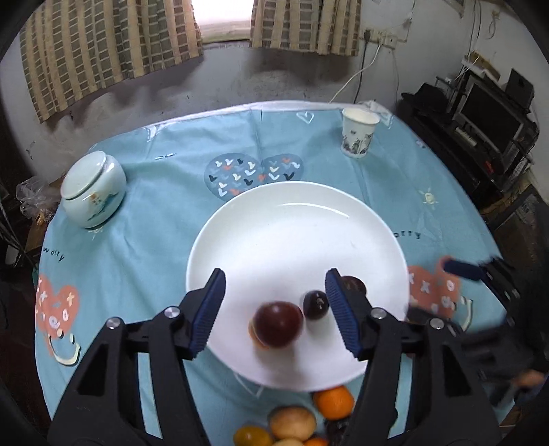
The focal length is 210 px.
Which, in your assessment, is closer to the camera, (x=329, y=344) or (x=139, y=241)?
(x=329, y=344)

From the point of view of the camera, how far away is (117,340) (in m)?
0.050

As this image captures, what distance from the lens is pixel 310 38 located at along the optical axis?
0.548m

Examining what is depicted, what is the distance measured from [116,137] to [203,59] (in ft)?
1.712

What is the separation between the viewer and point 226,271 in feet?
0.775

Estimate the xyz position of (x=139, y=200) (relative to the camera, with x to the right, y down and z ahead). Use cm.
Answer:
(-22.5, -2.9, 29.9)

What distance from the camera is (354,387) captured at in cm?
16.3

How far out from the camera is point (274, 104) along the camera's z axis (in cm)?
47.2

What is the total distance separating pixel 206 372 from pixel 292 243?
0.613 ft

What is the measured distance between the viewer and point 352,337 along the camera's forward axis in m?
0.070

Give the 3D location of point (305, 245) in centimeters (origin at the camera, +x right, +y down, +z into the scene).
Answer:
(3.9, 3.5, 26.4)

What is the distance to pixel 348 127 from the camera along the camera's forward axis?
339 mm

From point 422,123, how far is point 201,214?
117.5cm

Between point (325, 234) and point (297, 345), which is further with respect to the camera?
point (325, 234)

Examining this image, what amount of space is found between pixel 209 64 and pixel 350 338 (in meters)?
0.968

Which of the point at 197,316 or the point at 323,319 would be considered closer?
the point at 197,316

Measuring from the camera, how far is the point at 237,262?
24.5cm

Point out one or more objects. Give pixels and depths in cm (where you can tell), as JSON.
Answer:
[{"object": "tan round fruit", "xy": [292, 424]}, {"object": "smaller dark fruit", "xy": [316, 304], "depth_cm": 19.5}, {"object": "white plate", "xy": [295, 220], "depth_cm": 28.1}, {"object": "dark red plum", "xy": [277, 324], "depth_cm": 15.9}]
